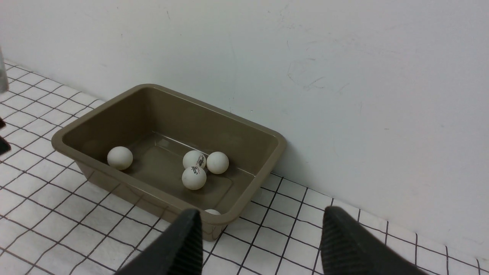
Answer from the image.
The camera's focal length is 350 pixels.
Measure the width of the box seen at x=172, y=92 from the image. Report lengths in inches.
It measures about 8.3in.
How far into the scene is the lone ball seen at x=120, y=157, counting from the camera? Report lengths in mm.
570mm from the camera.
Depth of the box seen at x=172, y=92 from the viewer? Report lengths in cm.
Close to 62.9cm.
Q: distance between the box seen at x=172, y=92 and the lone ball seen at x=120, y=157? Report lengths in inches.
Around 5.9in, point to point.
